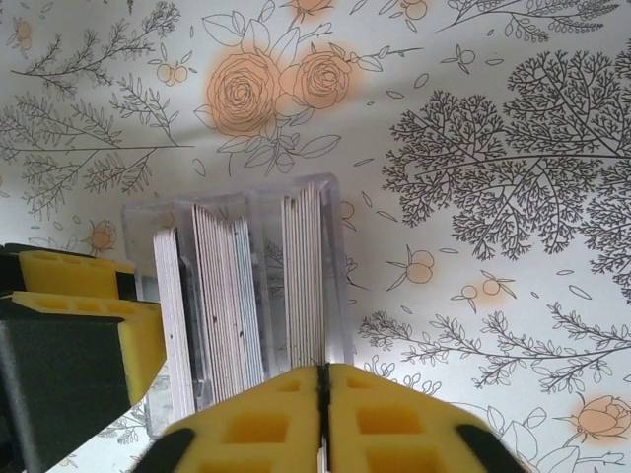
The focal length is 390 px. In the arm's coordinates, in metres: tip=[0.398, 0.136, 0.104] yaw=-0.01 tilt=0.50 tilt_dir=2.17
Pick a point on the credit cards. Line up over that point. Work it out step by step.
Credit cards: at (219, 296)
Spot straight below the gripper: (379, 306)
Gap right in the image ≈ -0.045 m
Gap up in the image ≈ 0.014 m
Image right, in the arm's axes = (cos(yaw), sin(yaw)) = (cos(-0.01), sin(-0.01)) = (1.000, -0.010)
Image up, in the arm's axes = (-sin(yaw), cos(yaw)) = (0.010, 1.000)
Move = gap right · image right + gap up · image up = -0.045 · (1.000, -0.010) + 0.014 · (0.010, 1.000) = (-0.045, 0.014) m
New position = tip + move = (0.398, 0.136) + (-0.045, 0.014) = (0.353, 0.150) m
Length of the move = √((-0.045)² + 0.014²) = 0.047 m
Lined up already (within 0.02 m)? 0.047 ≥ 0.02, so no
